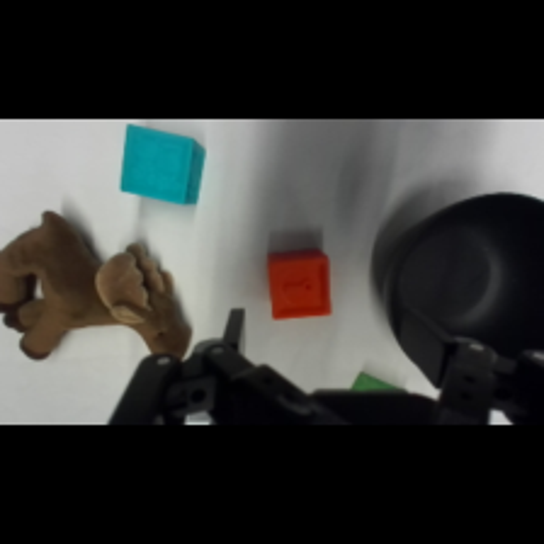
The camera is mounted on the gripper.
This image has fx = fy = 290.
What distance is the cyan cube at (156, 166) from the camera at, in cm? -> 25.8 cm
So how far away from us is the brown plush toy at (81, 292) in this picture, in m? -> 0.288 m
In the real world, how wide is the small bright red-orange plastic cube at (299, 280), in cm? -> 5.4 cm
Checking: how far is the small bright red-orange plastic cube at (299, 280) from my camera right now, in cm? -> 27.3 cm
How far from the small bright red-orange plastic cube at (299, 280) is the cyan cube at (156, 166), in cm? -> 16.3 cm
